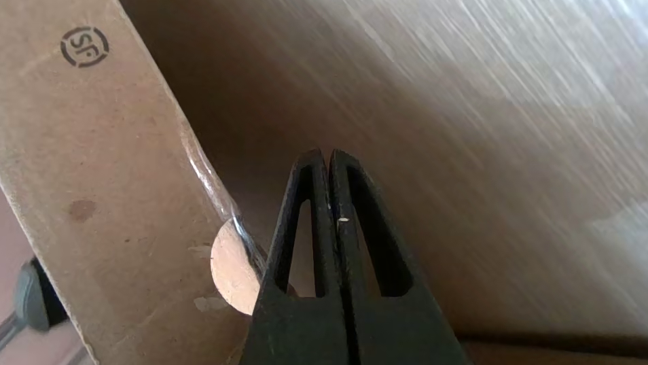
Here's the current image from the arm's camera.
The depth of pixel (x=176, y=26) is 217 mm.
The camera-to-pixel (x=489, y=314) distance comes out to 221 mm.
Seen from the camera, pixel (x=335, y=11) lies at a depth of 155 mm.
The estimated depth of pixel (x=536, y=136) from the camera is 145 mm.
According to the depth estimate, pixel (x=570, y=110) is 133 mm from the camera.
